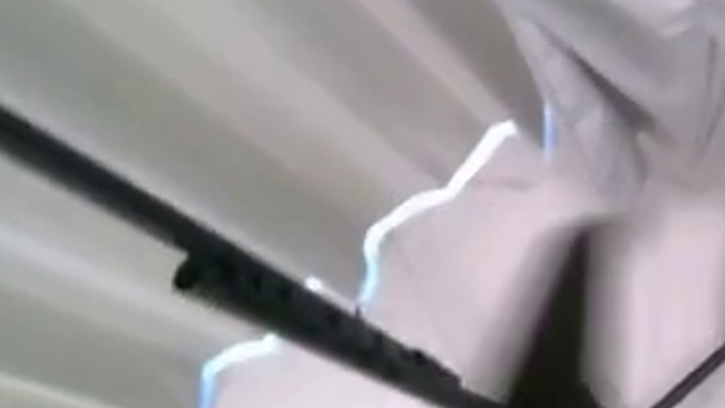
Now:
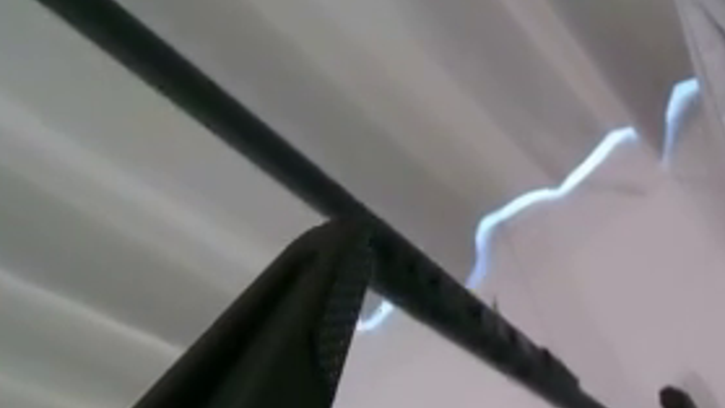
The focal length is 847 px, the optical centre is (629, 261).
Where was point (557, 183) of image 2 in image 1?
[442, 184]
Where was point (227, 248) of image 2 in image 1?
[95, 280]
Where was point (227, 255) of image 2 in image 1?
[99, 288]
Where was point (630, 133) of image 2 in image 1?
[509, 128]
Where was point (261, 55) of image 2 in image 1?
[110, 77]
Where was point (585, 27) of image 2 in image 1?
[452, 25]
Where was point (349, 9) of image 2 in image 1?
[201, 22]
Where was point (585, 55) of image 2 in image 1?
[456, 54]
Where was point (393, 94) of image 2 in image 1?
[259, 107]
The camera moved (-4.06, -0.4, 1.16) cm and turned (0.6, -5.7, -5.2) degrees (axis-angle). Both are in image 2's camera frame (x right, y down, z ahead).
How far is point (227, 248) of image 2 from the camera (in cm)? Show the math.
In image 1: (95, 280)
Lens distortion: too large to triangulate
Estimated depth ≈ 131.8 cm
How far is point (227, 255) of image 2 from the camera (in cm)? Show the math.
In image 1: (99, 288)
Lens distortion: too large to triangulate
Estimated depth ≈ 133.3 cm
